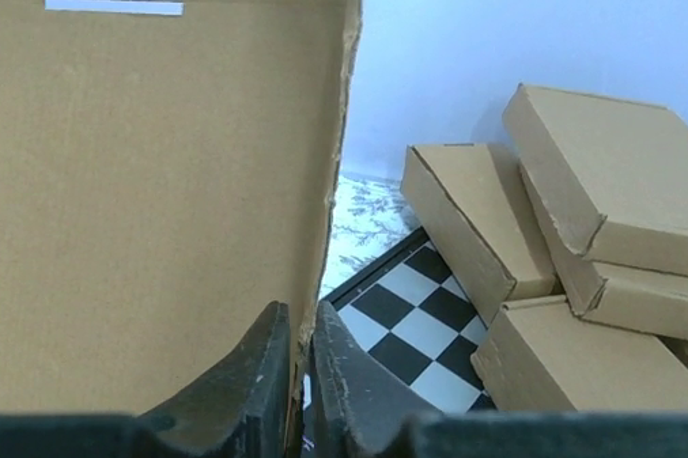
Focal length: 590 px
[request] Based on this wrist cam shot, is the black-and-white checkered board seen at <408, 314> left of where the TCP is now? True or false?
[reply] false
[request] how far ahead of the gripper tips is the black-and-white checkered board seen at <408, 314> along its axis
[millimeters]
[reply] 146mm
